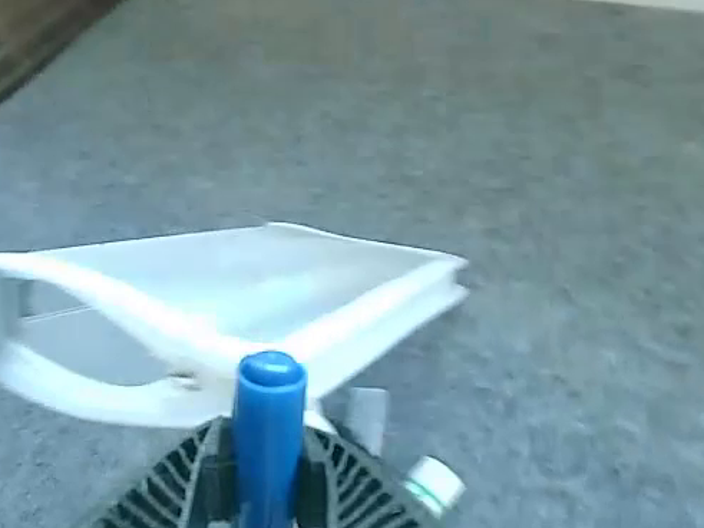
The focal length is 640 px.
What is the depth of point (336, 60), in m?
0.495
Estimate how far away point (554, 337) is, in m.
0.313
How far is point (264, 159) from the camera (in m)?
0.453
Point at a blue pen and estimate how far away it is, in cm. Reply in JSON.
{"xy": [267, 418], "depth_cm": 11.4}
